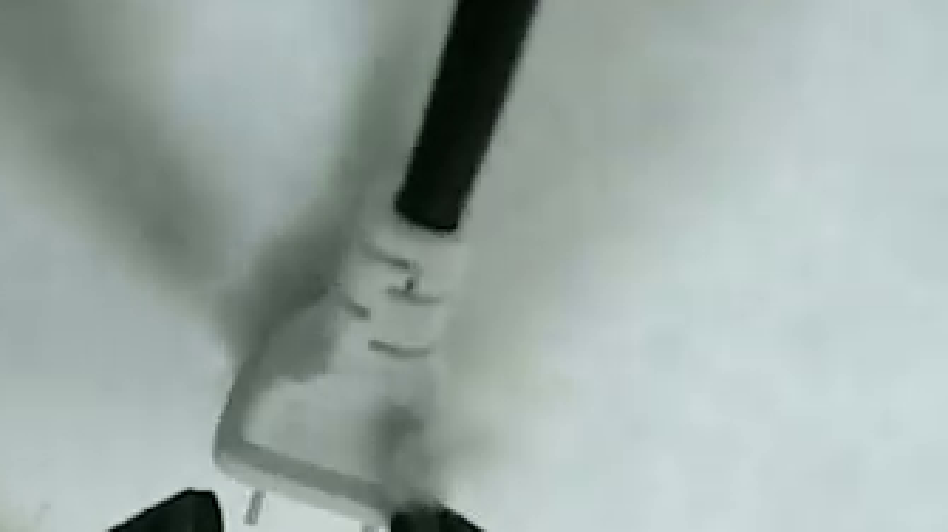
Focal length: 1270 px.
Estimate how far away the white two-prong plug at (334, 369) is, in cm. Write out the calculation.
Actual size ≈ 1.7 cm
Edge pixels: (263, 345), (434, 404)
Apparent size = √((434 - 263)² + (404 - 345)²) = 181 px
Depth = focal length · actual size / apparent size = 1270 · 1.7 / 181 = 11.9 cm
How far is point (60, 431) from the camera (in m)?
0.14
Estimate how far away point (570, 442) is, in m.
0.12
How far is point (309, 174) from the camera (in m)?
0.10
